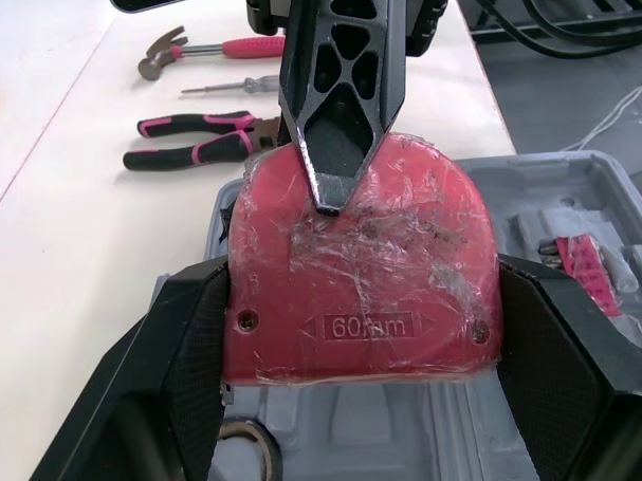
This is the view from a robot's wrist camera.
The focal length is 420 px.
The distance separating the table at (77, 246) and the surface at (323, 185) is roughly 25.2 cm.
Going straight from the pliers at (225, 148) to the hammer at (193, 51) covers 16.0 cm.
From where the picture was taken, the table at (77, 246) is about 27.9 cm away.
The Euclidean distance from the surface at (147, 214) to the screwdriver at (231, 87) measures 14.3 cm.
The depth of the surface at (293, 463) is 18.1 cm.
